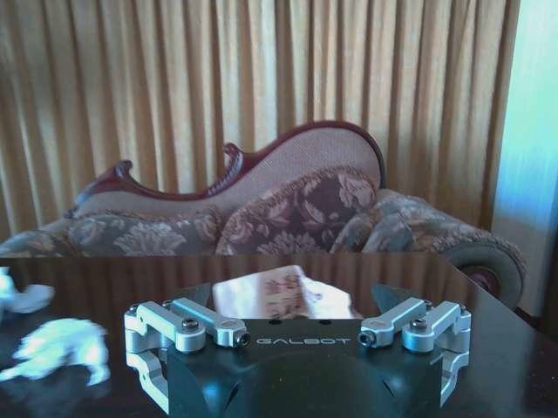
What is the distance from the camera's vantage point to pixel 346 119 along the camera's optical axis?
2.30 metres

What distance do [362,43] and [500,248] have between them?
1704 mm

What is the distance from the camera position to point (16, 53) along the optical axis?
7.000 feet

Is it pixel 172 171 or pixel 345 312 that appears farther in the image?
pixel 172 171

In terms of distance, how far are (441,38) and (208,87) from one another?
153.9 centimetres

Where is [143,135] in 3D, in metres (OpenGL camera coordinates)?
(-0.884, 0.506, -2.274)

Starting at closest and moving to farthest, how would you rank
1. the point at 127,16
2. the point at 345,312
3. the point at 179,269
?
the point at 345,312 → the point at 179,269 → the point at 127,16

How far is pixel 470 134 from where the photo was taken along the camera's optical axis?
231.8cm

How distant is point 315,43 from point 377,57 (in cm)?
42.0

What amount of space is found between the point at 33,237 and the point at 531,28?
258.3cm

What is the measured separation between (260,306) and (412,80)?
2.29 meters

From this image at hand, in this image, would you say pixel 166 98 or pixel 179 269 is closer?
pixel 179 269

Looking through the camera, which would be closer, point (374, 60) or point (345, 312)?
point (345, 312)

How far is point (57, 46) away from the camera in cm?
213.4

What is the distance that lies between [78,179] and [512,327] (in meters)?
2.58

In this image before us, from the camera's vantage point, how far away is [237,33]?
6.994 ft

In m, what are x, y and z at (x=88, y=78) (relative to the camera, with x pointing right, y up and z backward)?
(-1.211, 0.856, -2.188)

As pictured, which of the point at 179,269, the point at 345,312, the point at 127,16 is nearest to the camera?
the point at 345,312

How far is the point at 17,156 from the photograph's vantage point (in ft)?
7.46

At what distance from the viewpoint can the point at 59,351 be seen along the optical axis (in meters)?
0.34

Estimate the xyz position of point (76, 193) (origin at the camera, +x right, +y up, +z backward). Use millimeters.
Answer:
(-1391, 119, -2362)

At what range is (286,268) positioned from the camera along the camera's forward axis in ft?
1.40

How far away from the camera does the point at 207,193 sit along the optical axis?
181.3 cm
